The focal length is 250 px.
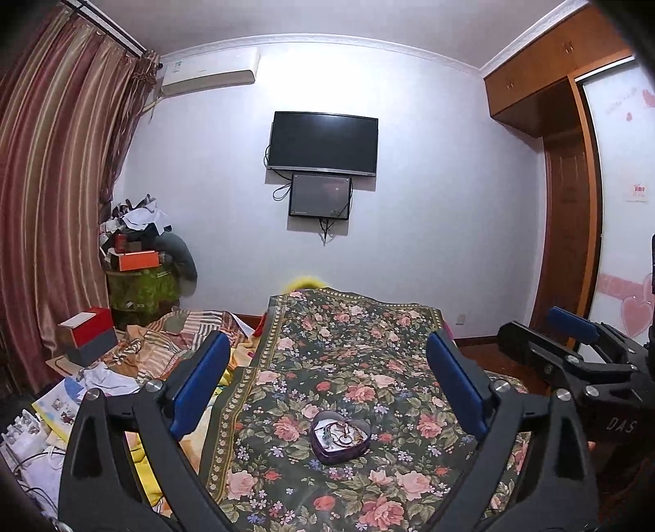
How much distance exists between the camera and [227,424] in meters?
0.359

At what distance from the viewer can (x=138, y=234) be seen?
1.282m

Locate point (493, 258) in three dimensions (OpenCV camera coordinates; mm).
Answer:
(1398, -48, 1809)

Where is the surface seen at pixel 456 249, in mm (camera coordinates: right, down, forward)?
(995, -115, 1787)

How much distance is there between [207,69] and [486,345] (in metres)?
3.392

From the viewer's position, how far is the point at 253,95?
5.110 ft

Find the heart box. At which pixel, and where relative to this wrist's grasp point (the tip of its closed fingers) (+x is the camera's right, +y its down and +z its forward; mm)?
[340,437], offset (20, 247, 208)

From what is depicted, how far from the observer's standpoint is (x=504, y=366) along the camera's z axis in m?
1.554

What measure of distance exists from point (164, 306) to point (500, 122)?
3.102 m

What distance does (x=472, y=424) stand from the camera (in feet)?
0.224

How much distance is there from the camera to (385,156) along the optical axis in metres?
1.667

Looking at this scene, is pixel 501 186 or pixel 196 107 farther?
pixel 501 186

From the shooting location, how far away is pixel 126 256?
1.177 m

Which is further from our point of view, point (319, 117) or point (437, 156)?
point (437, 156)

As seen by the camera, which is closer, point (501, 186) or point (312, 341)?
point (312, 341)

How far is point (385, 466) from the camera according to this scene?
0.290m

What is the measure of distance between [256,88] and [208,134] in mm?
517

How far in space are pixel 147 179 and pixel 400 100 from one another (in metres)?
2.151
